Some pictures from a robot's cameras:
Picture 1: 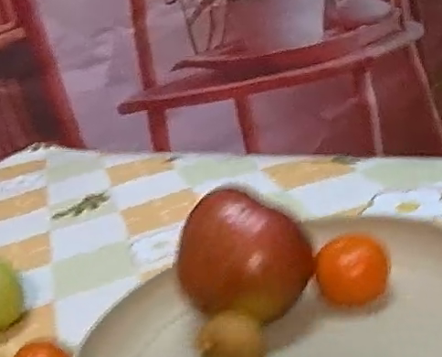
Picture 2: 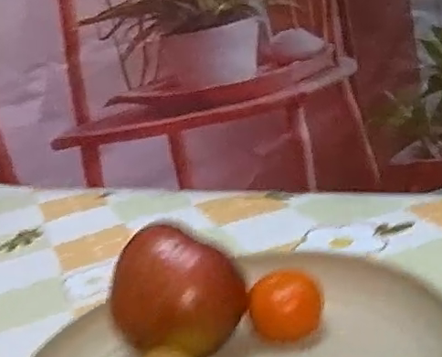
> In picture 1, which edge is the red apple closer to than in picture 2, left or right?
right
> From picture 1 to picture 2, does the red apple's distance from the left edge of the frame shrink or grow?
shrink
